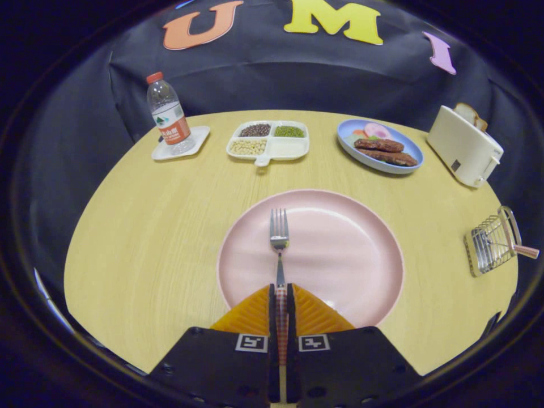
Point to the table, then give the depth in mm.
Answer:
(153, 238), 222 mm

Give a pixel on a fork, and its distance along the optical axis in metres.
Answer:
(279,235), 0.210 metres

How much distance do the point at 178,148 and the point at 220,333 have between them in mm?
393

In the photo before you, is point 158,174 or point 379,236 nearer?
point 379,236

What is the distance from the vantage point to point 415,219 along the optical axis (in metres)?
0.23

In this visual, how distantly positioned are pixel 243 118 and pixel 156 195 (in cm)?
35.1

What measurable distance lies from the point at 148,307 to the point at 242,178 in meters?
0.27

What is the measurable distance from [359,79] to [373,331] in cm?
74.2

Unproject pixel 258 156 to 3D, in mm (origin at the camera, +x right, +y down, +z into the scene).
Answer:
(-24, -96, 308)

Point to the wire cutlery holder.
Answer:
(491, 242)

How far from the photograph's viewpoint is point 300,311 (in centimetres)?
9.5

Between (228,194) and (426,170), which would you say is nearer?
(228,194)

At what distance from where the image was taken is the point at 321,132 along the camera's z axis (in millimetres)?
402

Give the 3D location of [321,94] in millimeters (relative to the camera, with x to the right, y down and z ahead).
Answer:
(168, -452, 520)

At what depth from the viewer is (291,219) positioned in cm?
23.3

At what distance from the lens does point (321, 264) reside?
192mm

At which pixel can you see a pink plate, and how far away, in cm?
[346, 255], 19.6 cm

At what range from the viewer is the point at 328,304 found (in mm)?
159

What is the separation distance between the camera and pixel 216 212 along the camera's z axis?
253mm

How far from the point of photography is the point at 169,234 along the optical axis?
0.23 m
